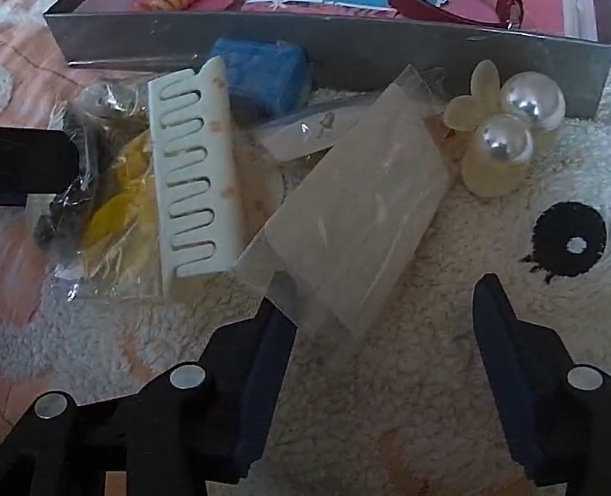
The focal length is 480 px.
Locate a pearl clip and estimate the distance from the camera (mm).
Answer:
[507,132], 138 mm

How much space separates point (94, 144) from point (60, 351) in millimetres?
84

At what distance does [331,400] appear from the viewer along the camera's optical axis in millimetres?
124

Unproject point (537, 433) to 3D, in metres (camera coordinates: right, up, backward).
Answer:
(0.036, -0.032, -0.067)

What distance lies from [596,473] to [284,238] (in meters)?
0.079

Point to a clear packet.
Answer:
[360, 202]

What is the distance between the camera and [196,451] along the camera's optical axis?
0.072 meters

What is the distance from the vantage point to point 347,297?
12.1cm

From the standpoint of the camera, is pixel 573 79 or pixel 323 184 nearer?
pixel 323 184

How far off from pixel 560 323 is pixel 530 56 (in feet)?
0.318

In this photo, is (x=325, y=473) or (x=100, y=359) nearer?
(x=325, y=473)

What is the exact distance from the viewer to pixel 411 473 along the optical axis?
0.359 ft

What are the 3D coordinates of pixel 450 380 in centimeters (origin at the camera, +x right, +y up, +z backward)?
(3.7, -3.6, -12.0)

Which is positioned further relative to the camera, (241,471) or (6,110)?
(6,110)

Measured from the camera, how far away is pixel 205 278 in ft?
0.442

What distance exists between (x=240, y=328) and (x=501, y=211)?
0.097 metres

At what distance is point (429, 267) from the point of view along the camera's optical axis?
0.465 feet

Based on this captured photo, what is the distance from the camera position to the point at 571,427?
0.066 m

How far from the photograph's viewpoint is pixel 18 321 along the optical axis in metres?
0.170

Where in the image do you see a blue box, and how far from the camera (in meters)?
[263,70], 0.180 meters

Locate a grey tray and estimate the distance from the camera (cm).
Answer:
(329, 47), 18.0 cm
